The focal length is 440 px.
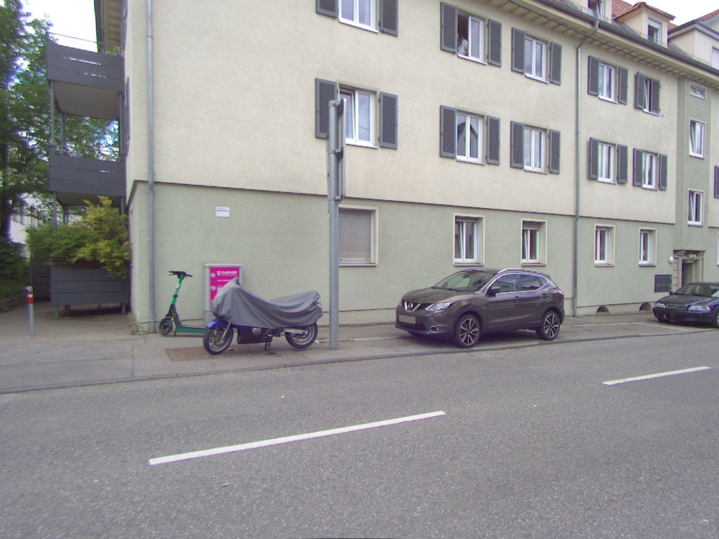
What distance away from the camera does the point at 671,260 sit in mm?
19247

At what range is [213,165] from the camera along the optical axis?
9612 mm

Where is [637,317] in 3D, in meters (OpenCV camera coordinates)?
(9.69, 1.60, 15.52)

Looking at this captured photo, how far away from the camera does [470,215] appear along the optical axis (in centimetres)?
1365

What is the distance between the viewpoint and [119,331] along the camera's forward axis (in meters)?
9.14

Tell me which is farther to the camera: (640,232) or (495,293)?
(640,232)

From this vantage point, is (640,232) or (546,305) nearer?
(546,305)

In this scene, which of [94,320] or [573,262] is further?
[573,262]

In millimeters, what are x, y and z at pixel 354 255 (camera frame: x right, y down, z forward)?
(-133, -361, 11675)

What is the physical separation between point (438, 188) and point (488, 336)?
4.50 metres

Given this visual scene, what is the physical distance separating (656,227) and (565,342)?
11687 mm

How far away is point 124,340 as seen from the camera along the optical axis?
326 inches

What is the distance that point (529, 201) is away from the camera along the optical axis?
14.6 m

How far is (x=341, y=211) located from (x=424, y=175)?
107 inches

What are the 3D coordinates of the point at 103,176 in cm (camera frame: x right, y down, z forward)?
(-731, -255, 1253)

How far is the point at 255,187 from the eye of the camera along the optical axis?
10061 millimetres

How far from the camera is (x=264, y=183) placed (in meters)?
10.2

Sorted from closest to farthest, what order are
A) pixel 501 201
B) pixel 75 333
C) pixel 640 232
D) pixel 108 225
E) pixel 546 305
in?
1. pixel 75 333
2. pixel 546 305
3. pixel 108 225
4. pixel 501 201
5. pixel 640 232

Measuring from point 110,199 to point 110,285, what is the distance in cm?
283

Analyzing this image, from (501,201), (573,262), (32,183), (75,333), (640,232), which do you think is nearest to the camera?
(75,333)

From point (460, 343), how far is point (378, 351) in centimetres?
189

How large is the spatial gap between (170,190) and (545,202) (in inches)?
463

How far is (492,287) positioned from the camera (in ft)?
31.1
